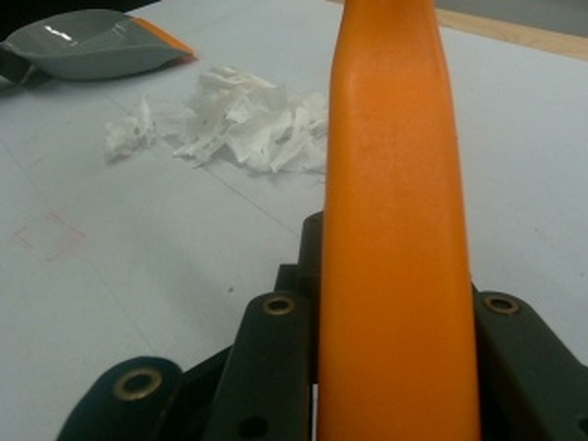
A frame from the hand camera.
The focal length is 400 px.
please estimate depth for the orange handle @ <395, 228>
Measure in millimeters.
69 mm
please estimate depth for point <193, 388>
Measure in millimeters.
69 mm
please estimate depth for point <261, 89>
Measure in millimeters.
285 mm
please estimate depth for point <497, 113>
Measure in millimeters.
286 mm
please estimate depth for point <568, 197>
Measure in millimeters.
217 mm
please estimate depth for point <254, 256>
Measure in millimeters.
221 mm
